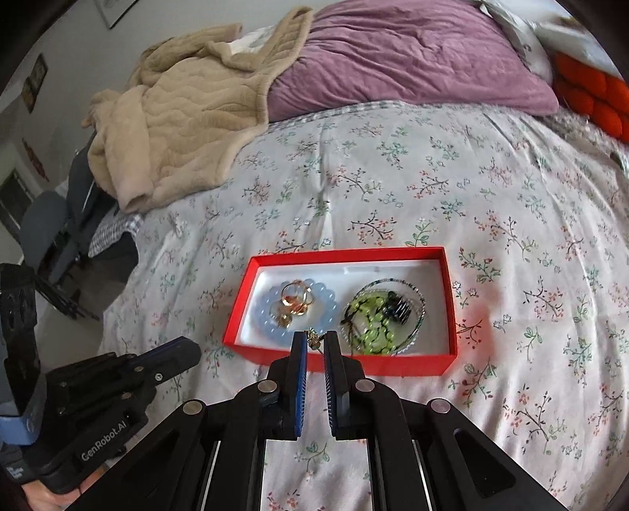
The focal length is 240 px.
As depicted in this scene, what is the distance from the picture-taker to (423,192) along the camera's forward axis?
293 millimetres

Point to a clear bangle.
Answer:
[418,315]

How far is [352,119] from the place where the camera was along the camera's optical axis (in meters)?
0.41

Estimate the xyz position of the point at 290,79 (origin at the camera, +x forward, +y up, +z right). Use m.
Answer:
(0.494, 0.444, -0.060)

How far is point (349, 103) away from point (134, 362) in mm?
606

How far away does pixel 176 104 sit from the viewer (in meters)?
0.56

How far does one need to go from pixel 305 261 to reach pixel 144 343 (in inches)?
11.26

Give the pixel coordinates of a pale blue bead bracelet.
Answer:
(268, 312)

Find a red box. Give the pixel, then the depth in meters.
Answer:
(448,303), 0.156 meters

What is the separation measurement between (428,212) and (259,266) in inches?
8.02

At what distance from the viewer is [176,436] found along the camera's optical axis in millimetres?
45

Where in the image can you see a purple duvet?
(414, 57)

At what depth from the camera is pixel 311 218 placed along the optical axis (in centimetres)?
32.0

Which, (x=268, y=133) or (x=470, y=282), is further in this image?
(x=268, y=133)

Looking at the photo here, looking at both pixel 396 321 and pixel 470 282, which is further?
pixel 470 282

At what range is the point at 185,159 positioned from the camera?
1.766 feet

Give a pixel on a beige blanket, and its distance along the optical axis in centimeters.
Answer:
[176,117], 56.2 centimeters

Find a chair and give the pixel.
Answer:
[46,228]

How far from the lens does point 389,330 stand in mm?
162

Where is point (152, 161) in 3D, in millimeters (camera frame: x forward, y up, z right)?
(543, 275, -452)

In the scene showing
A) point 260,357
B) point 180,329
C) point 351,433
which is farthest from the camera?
point 180,329

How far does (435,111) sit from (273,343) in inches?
18.65

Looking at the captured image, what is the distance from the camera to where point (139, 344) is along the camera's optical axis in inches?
11.47
